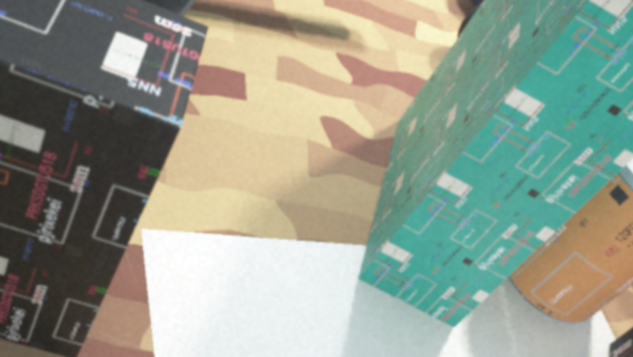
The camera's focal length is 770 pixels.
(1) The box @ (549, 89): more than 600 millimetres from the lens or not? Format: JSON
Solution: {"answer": false}
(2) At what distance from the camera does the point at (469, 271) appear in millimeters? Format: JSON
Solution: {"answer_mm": 406}
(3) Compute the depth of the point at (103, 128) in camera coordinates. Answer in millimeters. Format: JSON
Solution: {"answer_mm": 236}
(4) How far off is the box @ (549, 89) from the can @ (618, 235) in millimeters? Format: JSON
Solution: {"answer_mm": 135}
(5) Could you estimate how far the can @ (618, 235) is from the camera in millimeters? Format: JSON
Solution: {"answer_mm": 423}
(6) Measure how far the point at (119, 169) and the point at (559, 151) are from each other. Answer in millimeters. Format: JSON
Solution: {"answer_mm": 198}
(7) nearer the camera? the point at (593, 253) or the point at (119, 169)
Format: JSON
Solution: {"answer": "point at (119, 169)"}
